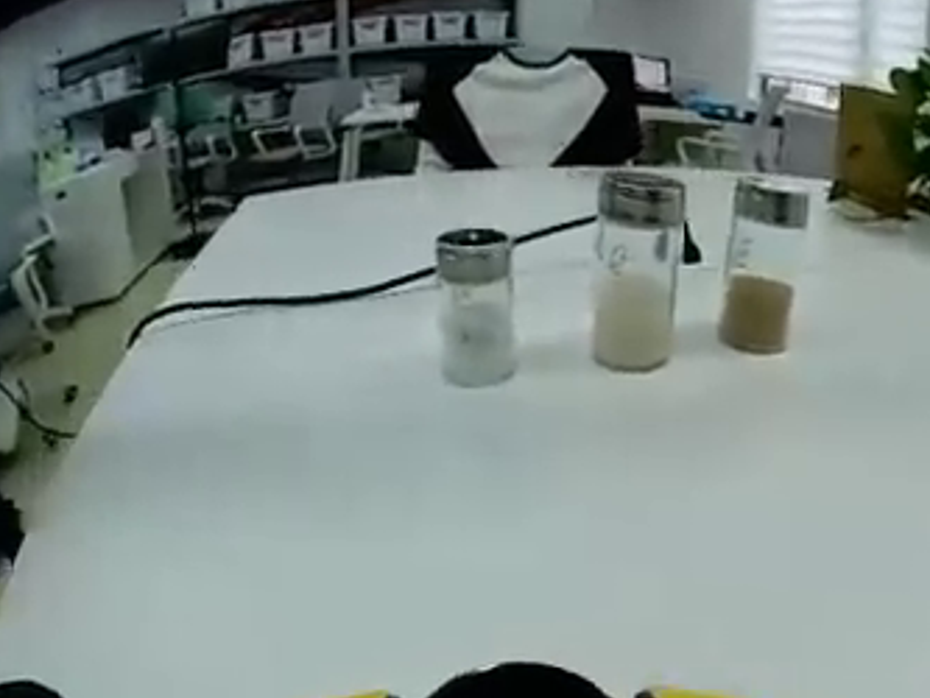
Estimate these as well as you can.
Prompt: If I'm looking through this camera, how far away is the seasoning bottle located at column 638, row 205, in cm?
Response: 31.7 centimetres

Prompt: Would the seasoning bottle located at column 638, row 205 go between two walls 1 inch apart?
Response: nope

